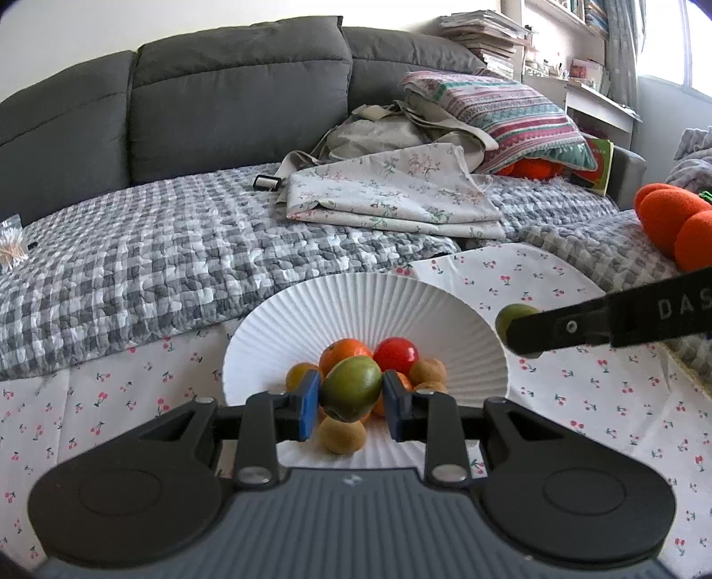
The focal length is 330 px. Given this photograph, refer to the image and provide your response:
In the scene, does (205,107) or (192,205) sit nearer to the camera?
(192,205)

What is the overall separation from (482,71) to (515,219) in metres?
0.557

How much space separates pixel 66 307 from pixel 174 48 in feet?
2.542

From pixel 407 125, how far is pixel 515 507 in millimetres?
700

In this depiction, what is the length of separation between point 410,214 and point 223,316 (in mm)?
263

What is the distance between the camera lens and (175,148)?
64.1 cm

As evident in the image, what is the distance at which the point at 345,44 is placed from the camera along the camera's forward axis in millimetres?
730

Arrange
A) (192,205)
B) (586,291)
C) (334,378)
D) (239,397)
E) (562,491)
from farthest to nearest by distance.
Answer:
(192,205) → (586,291) → (239,397) → (334,378) → (562,491)

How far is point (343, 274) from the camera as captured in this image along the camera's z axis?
1.071ft

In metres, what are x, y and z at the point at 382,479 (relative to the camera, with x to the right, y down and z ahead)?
(0.006, 0.035, 0.058)

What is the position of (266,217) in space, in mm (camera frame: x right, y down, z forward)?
(-110, -106, 411)

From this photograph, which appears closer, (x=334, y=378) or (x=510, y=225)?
(x=334, y=378)

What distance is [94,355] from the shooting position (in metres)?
0.264

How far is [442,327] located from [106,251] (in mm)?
392

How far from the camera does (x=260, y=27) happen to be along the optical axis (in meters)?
0.648

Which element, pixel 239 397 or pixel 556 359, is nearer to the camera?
pixel 239 397

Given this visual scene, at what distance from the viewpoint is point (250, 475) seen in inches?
2.39

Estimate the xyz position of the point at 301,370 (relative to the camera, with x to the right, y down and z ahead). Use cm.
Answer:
(-3.5, 5.0, 22.7)

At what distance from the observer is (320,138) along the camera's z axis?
0.739 meters

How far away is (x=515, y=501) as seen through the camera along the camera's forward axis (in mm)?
47

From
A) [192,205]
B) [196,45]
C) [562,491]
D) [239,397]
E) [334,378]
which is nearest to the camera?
[562,491]

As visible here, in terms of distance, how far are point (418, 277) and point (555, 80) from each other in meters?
1.364

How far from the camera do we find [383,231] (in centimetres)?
41.4
